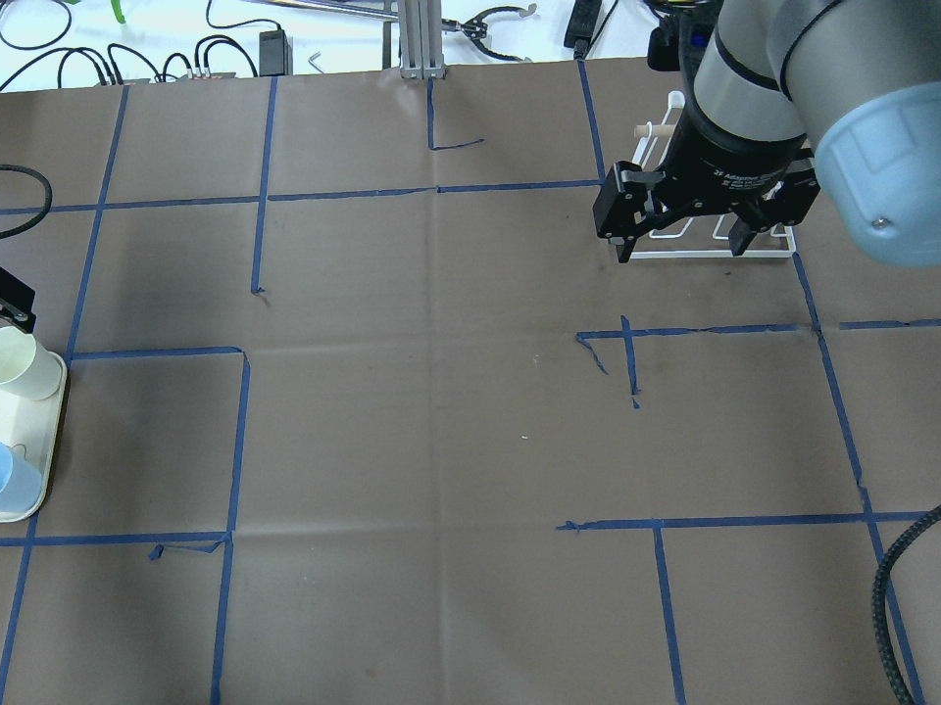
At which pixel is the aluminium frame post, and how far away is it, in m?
(421, 57), 1.032 m
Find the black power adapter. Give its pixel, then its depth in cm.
(274, 47), 121.7 cm
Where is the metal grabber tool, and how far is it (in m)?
(475, 27), 1.211 m
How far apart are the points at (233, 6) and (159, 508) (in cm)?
96.2
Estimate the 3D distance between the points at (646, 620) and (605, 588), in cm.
5.2
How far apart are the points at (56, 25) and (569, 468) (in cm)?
124.5
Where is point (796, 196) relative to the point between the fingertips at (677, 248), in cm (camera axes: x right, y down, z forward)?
5.3, -2.4, -8.3
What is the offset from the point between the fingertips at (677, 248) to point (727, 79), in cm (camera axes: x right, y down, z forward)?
-4.6, -6.2, -19.4
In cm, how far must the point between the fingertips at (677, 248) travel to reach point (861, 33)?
30.3
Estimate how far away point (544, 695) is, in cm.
71.0
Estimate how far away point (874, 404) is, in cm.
82.0
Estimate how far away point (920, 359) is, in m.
0.839
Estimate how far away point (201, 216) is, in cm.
99.0
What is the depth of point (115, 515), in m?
0.810
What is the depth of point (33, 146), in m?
1.063
